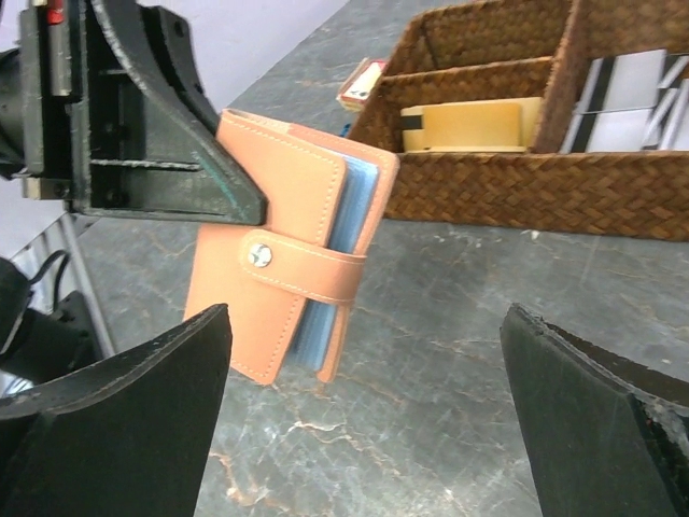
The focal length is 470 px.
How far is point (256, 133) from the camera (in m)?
0.193
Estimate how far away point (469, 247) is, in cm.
36.4
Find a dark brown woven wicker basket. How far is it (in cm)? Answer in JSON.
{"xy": [498, 49], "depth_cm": 44.1}
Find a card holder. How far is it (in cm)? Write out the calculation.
Location: (267, 268)
Endpoints: (242, 371), (313, 131)
Size in pixels = sqrt((313 - 242)^2 + (371 - 131)^2) = 250 px
Physical size ≈ 10.8 cm
Distance = focal length * physical size / size in pixels = 470 * 10.8 / 250 = 20.3 cm
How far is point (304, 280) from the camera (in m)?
0.189
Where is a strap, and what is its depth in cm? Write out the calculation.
Location: (308, 269)
Endpoints: (239, 251), (359, 284)
Size in pixels = sqrt((359 - 239)^2 + (284 - 251)^2) = 124 px
Physical size ≈ 5.4 cm
Distance = focal length * physical size / size in pixels = 470 * 5.4 / 124 = 20.5 cm
